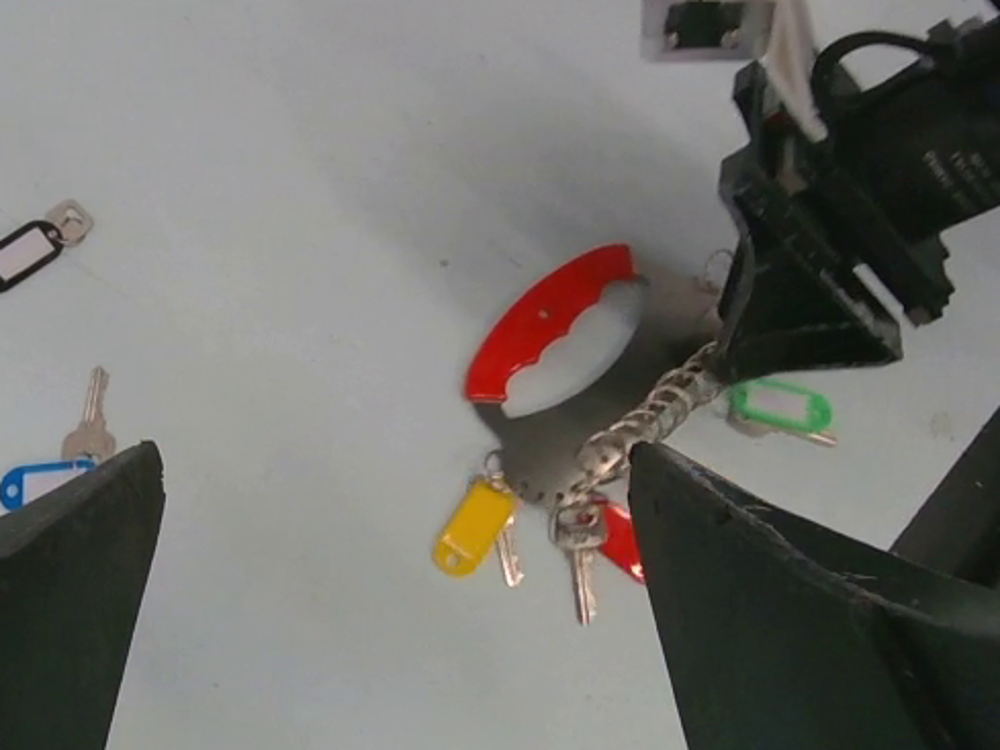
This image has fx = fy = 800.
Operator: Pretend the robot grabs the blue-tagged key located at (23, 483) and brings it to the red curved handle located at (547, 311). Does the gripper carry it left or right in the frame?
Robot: right
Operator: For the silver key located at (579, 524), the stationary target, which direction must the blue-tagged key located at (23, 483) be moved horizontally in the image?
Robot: right
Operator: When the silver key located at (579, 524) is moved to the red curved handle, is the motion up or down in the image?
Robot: up
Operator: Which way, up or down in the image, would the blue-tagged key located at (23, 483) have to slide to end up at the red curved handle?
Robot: up
